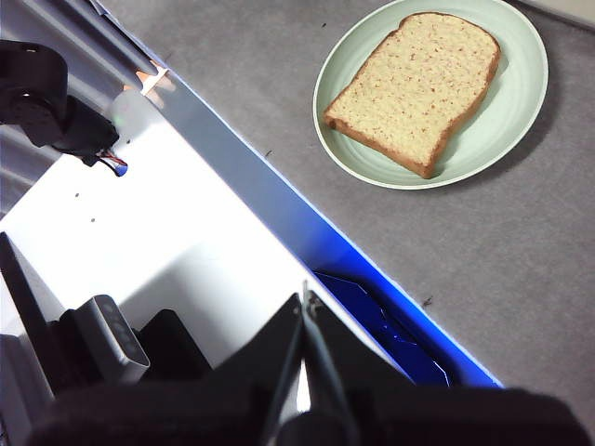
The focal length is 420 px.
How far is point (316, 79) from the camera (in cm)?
44.6
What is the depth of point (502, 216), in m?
0.332
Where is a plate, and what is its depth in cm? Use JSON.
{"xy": [521, 93], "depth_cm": 35.3}
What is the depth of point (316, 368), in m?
0.101
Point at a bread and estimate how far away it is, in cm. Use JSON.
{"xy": [416, 88], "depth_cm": 37.1}
